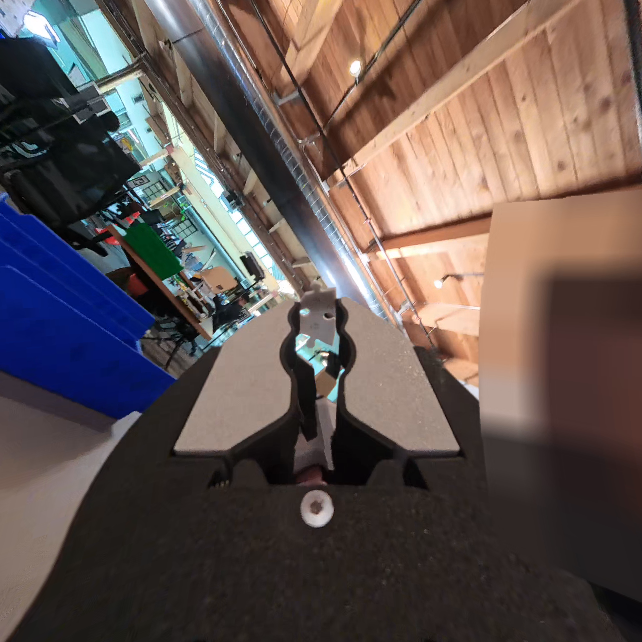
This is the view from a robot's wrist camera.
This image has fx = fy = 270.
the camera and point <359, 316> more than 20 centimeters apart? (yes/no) no
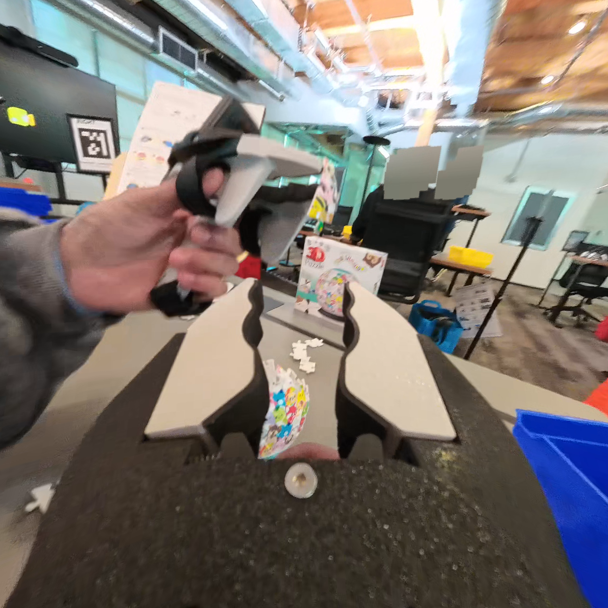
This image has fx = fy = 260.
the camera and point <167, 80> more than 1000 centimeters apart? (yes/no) no
